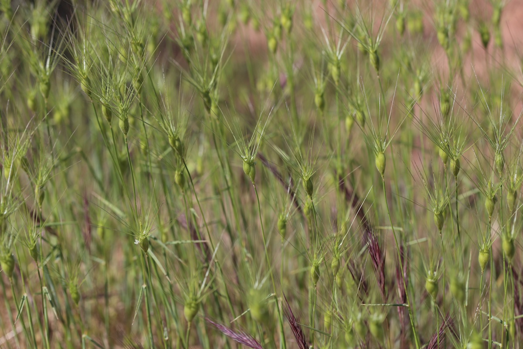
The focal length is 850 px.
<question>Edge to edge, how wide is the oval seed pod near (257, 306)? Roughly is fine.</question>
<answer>7 mm</answer>
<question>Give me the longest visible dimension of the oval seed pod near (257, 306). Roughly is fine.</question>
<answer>15 mm</answer>
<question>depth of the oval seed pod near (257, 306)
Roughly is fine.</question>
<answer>352 mm</answer>
